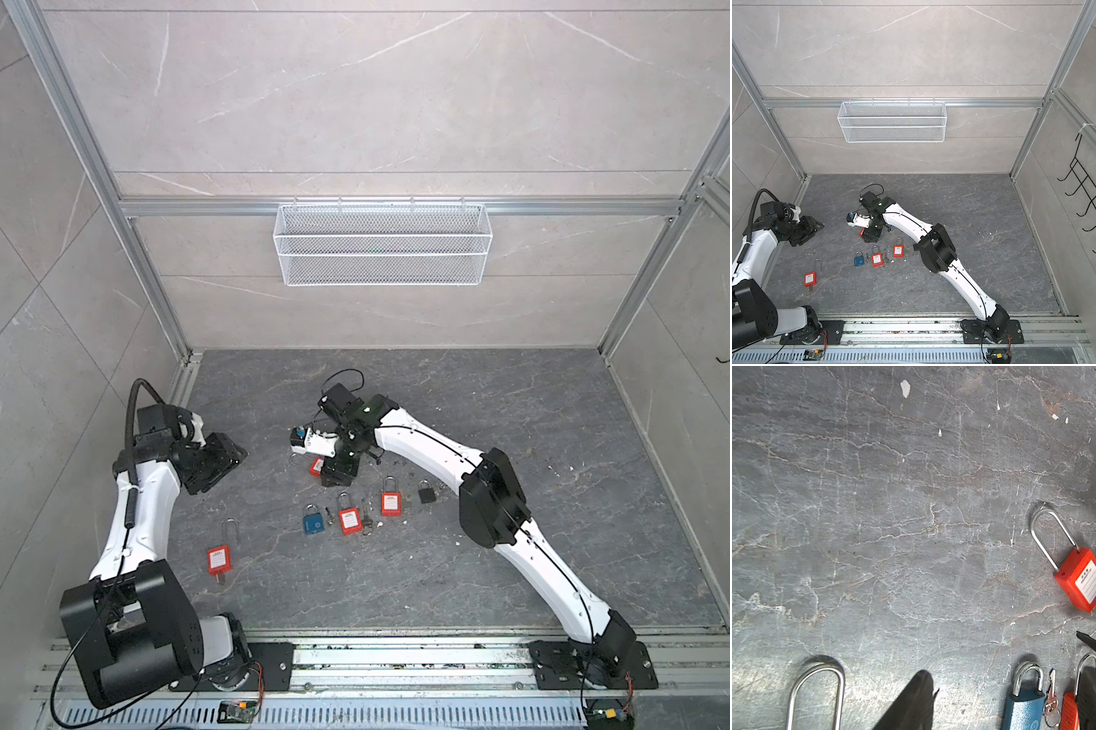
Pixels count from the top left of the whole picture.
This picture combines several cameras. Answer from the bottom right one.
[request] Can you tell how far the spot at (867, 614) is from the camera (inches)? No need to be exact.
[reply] The camera is separated from the spot at (867, 614) by 9 inches.
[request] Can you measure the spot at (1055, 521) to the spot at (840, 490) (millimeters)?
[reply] The Euclidean distance from the spot at (1055, 521) to the spot at (840, 490) measures 177 millimeters.
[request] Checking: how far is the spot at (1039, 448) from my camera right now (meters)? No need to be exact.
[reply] Seen from the camera, the spot at (1039, 448) lies at a depth of 0.23 meters.
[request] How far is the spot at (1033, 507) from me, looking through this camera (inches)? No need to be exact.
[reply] From where the picture was taken, the spot at (1033, 507) is about 9 inches away.
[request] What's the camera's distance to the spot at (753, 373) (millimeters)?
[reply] The camera is separated from the spot at (753, 373) by 183 millimeters.
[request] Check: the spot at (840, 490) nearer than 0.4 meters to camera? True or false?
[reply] true
